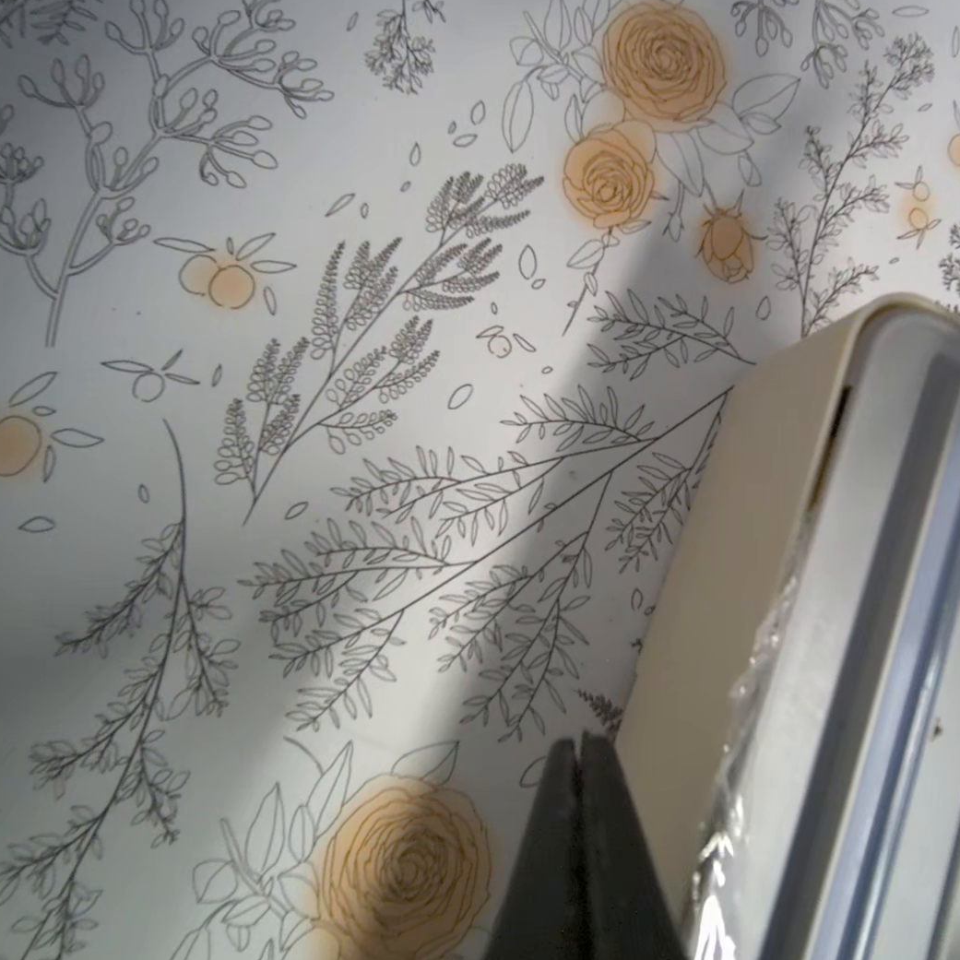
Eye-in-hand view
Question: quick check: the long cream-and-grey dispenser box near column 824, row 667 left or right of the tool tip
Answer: right

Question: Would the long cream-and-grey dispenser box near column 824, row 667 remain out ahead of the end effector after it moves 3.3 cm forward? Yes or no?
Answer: No

